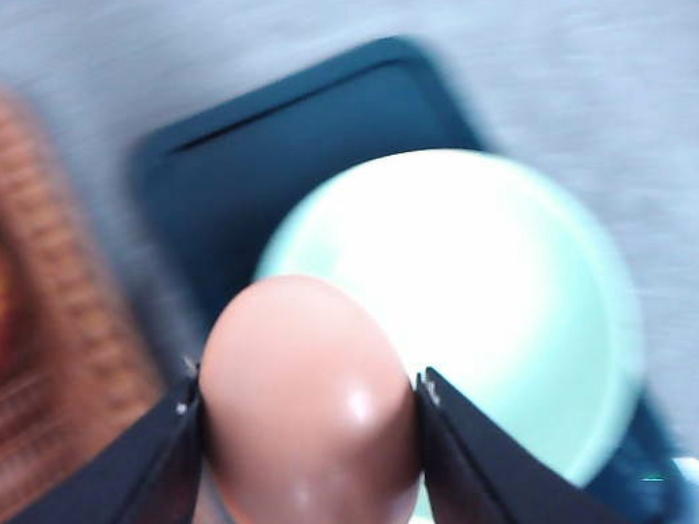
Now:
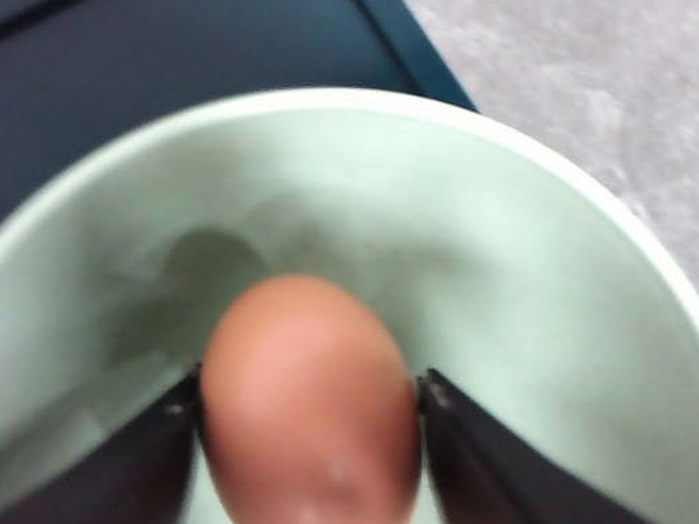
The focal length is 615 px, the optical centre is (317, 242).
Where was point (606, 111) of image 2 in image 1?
[581, 180]
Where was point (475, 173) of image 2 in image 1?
[505, 196]
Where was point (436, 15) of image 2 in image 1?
[485, 121]
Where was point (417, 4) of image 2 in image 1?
[474, 115]
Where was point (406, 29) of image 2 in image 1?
[468, 128]
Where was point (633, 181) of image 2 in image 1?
[597, 221]
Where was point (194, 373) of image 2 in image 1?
on the gripper
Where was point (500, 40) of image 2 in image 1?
[521, 137]
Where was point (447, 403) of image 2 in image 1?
on the gripper
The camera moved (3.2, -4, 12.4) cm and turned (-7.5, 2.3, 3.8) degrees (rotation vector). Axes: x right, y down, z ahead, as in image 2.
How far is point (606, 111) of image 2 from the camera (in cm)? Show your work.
Same point in image 1: (581, 180)
Lens distortion: small
Without the rotation = (581, 180) rotated by (7.5, -2.3, -3.8) degrees = (551, 82)
Disparity in x = 551 − 606 = -55 px
Pixels from centre = 551 − 317 = 234 px
Depth = (focal length × move right − pixels from centre × move ahead) / disparity = (615 × 3.2 − 234 × 12.4) / (-55) = (1968 − 2901.6) / (-55) = -933.6 / (-55) = 17.0 cm
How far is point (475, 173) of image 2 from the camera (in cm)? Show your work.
Same point in image 1: (505, 196)
Lens distortion: small
Without the rotation = (505, 196) rotated by (7.5, -2.3, -3.8) degrees = (476, 103)
Disparity in y = 103 − 173 = -70 px
Pixels from centre = 103 − 242 = -139 px
Depth = (focal length × move down − pixels from centre × move ahead) / disparity = (615 × (-4) − (-139) × 12.4) / (-70) = (-2460 − (-1723.6)) / (-70) = -736.4 / (-70) = 10.5 cm
